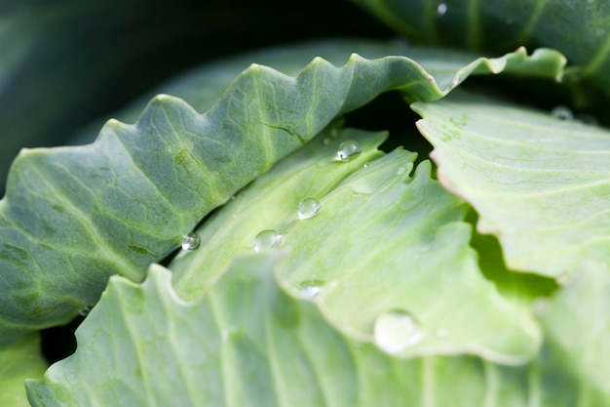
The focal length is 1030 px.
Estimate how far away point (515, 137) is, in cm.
16.8
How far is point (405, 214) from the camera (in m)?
0.150
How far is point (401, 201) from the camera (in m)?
0.151
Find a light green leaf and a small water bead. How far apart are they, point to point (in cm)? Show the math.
Light green leaf: at (368, 252), depth: about 14.5 cm
Small water bead: at (397, 332), depth: about 13.5 cm
Difference across the image: about 1.0 cm
Depth difference = 14.5 - 13.5 = 1.0 cm
Distance = sqrt(difference across the image^2 + depth difference^2) = sqrt(1.0^2 + 1.0^2) = 1.4 cm
